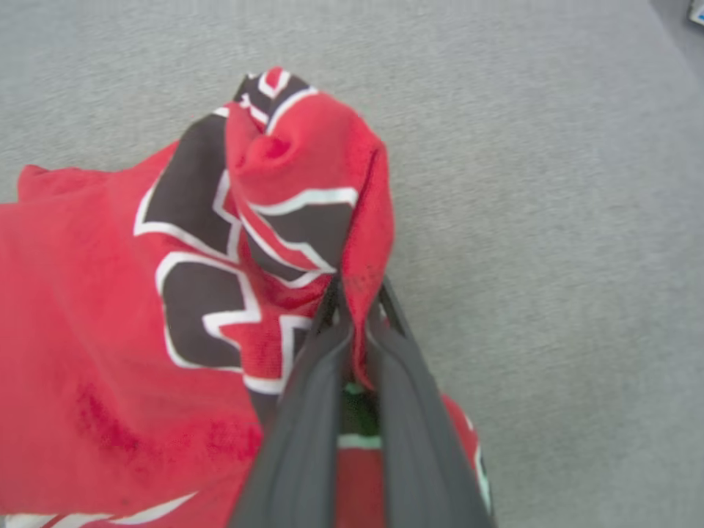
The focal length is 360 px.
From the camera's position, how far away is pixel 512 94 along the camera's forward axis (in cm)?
18.6

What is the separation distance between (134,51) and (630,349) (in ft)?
0.985

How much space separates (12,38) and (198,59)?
13.3 cm

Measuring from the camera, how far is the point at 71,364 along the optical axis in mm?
130

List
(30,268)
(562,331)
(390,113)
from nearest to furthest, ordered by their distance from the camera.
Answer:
(30,268), (562,331), (390,113)

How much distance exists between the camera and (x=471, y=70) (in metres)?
0.190

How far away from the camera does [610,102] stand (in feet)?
0.600

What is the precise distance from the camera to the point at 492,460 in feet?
0.483

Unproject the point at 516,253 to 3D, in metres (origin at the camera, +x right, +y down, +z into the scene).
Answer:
(0.077, -0.005, 0.167)

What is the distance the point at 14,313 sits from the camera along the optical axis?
0.442 ft

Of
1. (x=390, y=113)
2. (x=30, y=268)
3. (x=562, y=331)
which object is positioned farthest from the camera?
(x=390, y=113)

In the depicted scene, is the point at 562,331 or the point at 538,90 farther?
the point at 538,90

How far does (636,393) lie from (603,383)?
0.57 inches

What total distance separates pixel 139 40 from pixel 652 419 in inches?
12.82

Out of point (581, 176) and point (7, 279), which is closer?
point (7, 279)

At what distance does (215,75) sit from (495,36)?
0.513 feet

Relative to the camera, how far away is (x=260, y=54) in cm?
19.7

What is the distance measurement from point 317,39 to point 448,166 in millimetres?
104

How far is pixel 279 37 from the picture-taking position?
199mm

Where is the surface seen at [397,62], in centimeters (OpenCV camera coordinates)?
(2.5, -10.9, 19.2)

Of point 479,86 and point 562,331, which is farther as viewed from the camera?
point 479,86

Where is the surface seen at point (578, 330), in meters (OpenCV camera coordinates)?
(0.101, 0.030, 0.157)

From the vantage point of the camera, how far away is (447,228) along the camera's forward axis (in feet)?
0.559
